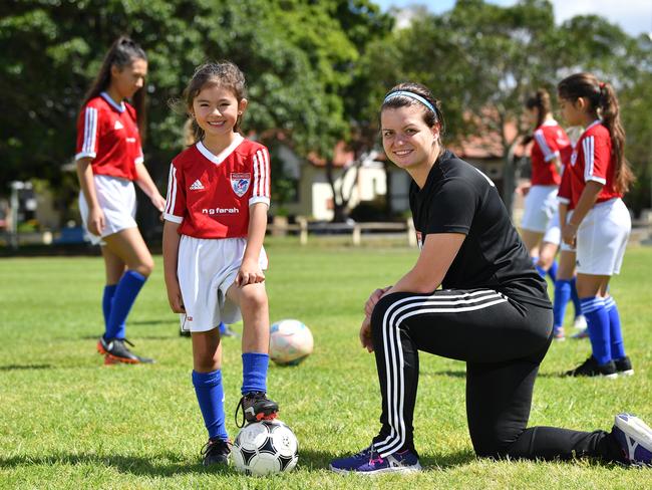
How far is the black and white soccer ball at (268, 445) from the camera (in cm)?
389.1
